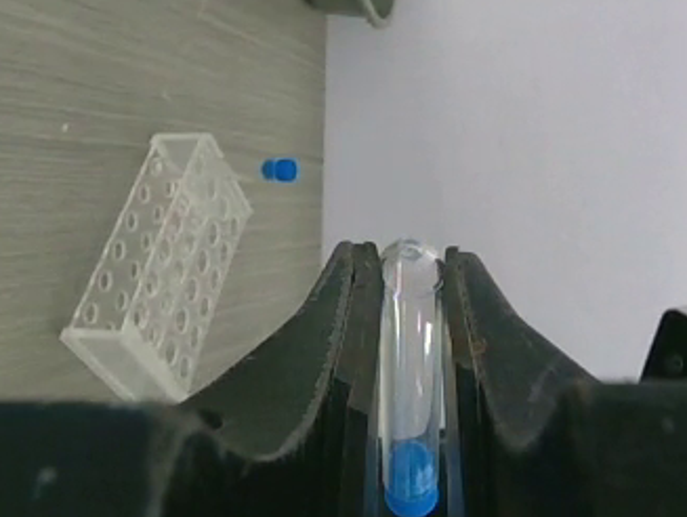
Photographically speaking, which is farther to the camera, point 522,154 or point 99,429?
point 522,154

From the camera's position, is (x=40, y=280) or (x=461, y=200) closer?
(x=40, y=280)

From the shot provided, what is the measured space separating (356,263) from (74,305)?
12.54 inches

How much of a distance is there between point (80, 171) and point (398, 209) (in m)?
0.416

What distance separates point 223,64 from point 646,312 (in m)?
0.429

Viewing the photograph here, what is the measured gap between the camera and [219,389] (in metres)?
0.089

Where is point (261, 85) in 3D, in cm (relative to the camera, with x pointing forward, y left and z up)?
(62.5, 6.1, 13.2)

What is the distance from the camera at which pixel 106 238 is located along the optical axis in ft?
1.472

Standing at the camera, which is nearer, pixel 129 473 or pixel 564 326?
pixel 129 473

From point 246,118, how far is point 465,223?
26.3cm

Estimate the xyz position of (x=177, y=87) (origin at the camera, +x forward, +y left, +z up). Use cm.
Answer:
(50.7, 10.0, 10.5)

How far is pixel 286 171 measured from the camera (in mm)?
454

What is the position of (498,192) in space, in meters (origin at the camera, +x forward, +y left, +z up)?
(0.766, -0.147, 0.063)

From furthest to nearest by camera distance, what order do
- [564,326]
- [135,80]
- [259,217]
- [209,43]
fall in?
1. [564,326]
2. [259,217]
3. [209,43]
4. [135,80]

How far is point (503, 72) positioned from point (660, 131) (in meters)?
0.156

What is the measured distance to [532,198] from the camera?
2.480 ft

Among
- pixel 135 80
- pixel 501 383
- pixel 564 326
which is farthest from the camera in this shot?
pixel 564 326

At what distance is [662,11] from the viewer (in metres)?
0.711

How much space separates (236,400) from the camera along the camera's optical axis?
0.279 ft

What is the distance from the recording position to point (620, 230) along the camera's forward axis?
0.731 metres

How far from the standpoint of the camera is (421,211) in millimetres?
789

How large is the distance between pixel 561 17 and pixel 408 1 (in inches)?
5.95

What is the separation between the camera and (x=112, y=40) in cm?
44.1
